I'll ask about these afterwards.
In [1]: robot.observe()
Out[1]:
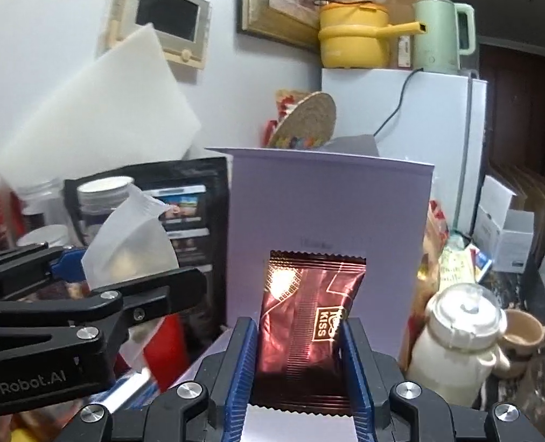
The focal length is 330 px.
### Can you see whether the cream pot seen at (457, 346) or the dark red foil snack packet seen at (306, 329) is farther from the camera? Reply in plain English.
The cream pot, I'd say.

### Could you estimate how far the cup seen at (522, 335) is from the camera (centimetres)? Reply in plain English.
35.3 centimeters, roughly.

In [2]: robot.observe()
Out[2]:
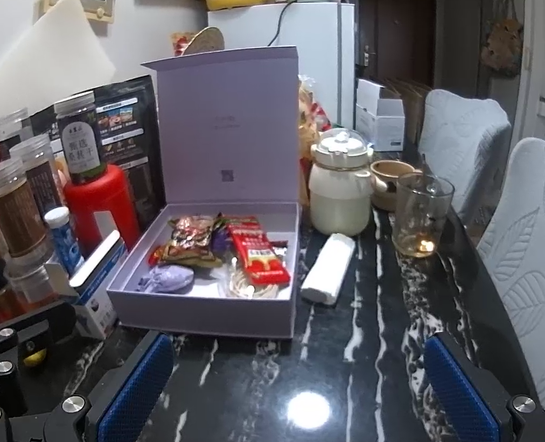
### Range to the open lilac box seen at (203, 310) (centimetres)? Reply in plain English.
Roughly 34.3 centimeters from the viewpoint.

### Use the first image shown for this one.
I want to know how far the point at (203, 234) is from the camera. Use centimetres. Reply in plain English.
About 40.8 centimeters.

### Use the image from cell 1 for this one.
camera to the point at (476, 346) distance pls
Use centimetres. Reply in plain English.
Looks like 26.0 centimeters.

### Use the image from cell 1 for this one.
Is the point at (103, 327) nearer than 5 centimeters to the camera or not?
no

